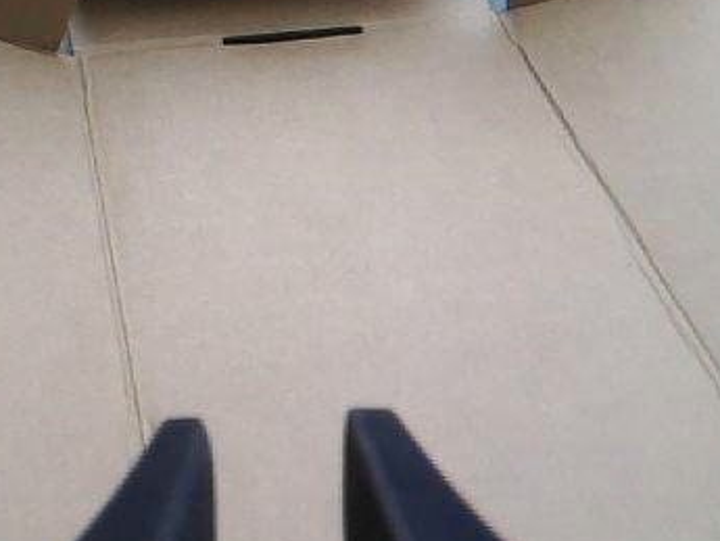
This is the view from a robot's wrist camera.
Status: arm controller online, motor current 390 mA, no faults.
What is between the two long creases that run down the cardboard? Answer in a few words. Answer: A plain cardboard panel
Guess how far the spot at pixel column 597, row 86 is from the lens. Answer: Around 425mm.
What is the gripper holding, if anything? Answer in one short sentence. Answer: The gripper is not holding anything.
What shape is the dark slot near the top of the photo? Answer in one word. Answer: Rectangular
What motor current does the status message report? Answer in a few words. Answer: 390 mA
